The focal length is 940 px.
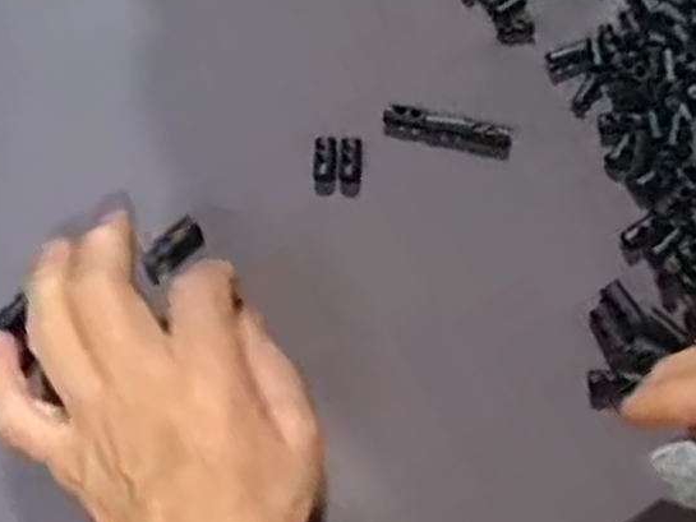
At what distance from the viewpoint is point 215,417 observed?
1.032ft

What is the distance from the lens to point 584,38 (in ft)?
1.316

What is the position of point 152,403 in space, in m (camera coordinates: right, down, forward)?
(-0.062, 0.045, 0.322)

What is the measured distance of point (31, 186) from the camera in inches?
18.23

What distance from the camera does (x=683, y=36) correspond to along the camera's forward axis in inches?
15.24

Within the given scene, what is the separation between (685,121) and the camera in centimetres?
37.3

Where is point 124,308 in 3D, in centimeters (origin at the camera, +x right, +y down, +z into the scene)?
(-7.5, 1.5, 33.4)

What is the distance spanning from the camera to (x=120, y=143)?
1.505 ft

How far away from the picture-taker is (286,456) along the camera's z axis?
329 millimetres

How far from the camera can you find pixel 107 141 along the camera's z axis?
0.460 metres

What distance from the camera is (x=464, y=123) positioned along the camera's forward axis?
0.390 m
